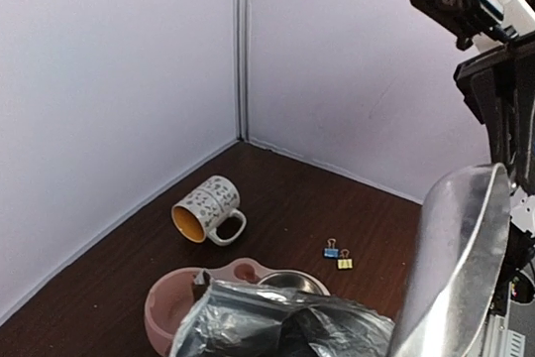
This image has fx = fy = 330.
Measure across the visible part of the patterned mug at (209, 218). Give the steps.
Actual span ≈ 13.8 cm
Edge pixels: (186, 237), (239, 194)
Span in pixels = √((239 - 186)² + (237 - 194)²) = 68 px
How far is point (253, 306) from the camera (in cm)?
21.5
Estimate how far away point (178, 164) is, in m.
0.805
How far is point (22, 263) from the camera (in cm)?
47.3
